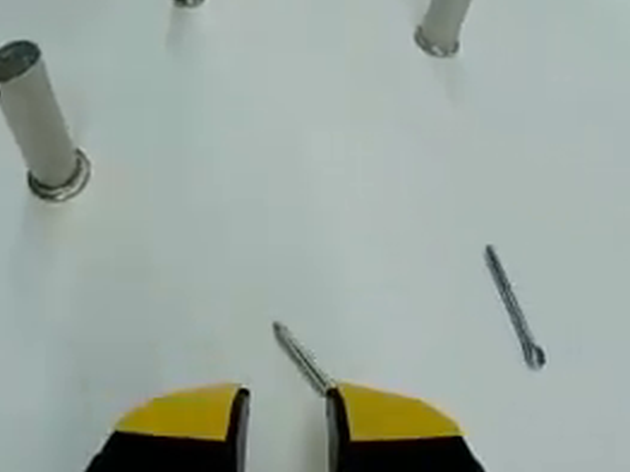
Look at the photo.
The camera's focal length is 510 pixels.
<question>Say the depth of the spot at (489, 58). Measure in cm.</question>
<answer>25.6 cm</answer>
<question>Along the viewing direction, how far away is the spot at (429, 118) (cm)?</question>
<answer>22.7 cm</answer>
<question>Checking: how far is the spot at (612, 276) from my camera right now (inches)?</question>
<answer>7.8 in</answer>
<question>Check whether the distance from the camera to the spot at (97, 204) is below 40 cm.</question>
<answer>yes</answer>
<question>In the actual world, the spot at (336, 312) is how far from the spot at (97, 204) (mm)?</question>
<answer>99 mm</answer>
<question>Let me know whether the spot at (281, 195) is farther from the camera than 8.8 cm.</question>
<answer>yes</answer>
